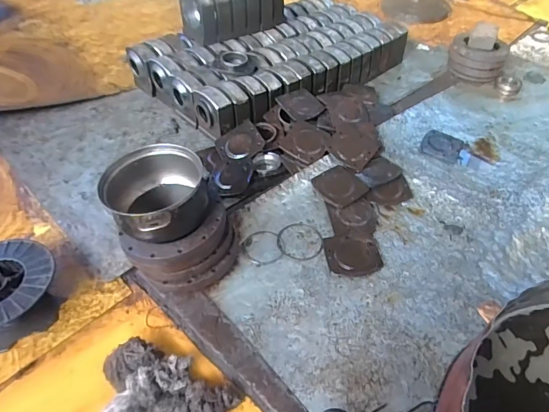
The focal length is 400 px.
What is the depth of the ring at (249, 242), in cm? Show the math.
Edge pixels: (240, 248), (283, 248)
Physical size ≈ 11.5 cm
Size in pixels = 283 - 240 = 43 px
Distance from the camera = focal length * physical size / size in pixels = 400 * 11.5 / 43 = 107.0 cm
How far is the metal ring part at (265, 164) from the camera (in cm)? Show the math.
Edge pixels: (252, 164), (282, 164)
Physical size ≈ 9.7 cm
Size in pixels = 282 - 252 = 30 px
Distance from the camera = focal length * physical size / size in pixels = 400 * 9.7 / 30 = 129.3 cm
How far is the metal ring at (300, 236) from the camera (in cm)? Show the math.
Edge pixels: (276, 240), (324, 240)
Physical size ≈ 13.4 cm
Size in pixels = 324 - 276 = 48 px
Distance from the camera = focal length * physical size / size in pixels = 400 * 13.4 / 48 = 111.7 cm
